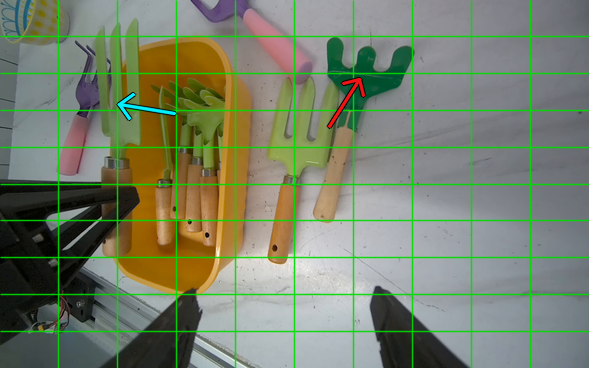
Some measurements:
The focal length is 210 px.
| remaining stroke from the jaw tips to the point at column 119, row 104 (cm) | 13.1 |
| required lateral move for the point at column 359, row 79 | right |
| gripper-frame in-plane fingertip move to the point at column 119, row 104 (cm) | left: 15.3; up: 6.5 |
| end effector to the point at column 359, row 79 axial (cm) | 16.0 |
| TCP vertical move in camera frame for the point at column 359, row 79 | up |
